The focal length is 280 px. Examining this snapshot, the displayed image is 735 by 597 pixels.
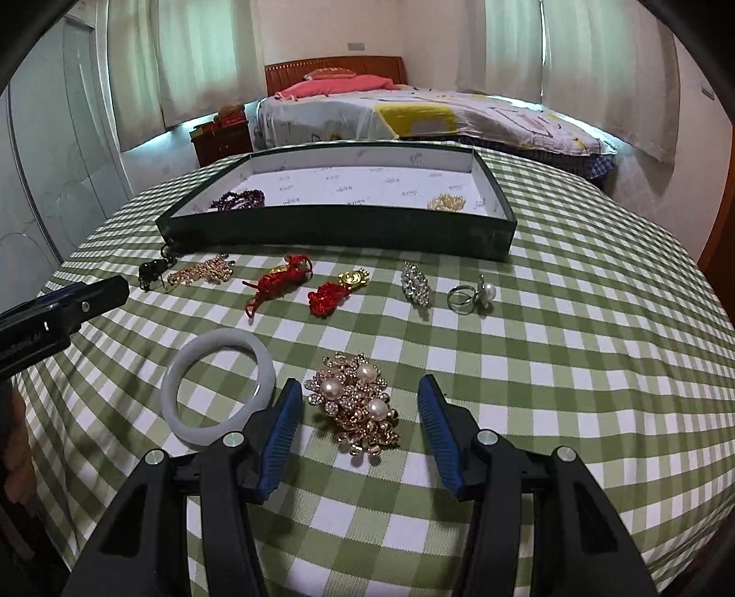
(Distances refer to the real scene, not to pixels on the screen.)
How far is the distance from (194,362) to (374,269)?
0.434ft

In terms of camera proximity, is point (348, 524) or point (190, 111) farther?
point (190, 111)

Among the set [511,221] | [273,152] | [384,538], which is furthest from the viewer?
[273,152]

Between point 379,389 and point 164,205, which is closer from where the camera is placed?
point 379,389

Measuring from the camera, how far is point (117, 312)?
0.189 meters

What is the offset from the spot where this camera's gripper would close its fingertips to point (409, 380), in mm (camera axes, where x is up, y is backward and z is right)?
(5, -3, 24)

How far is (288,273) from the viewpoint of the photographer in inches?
7.08

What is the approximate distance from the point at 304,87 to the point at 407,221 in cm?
225.7

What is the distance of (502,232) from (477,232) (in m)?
0.018

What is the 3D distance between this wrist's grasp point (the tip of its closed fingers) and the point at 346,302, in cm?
6.3

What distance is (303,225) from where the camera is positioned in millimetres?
206

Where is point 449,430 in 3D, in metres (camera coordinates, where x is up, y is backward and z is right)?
(-0.035, -0.077, 0.027)

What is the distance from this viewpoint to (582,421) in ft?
0.334

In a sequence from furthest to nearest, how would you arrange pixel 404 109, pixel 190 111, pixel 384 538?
pixel 190 111 → pixel 404 109 → pixel 384 538

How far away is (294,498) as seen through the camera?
0.096 metres

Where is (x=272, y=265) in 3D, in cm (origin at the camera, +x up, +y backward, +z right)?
(3.8, -20.6, -6.5)

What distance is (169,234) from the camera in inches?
9.26

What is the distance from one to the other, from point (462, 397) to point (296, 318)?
0.341 ft

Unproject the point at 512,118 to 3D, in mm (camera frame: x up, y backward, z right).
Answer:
(702, -704, 550)

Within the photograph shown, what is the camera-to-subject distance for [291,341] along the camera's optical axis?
0.155m

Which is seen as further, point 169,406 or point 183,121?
point 183,121

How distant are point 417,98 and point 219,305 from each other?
0.898 m

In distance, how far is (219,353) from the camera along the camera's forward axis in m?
0.151

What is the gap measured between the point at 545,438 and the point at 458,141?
28.47 inches

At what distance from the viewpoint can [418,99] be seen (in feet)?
2.149

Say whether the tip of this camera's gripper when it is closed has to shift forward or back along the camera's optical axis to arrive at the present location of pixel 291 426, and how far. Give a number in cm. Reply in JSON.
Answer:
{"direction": "back", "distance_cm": 3.3}

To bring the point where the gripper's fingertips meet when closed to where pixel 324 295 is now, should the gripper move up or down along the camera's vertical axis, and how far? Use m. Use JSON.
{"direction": "up", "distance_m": 0.048}
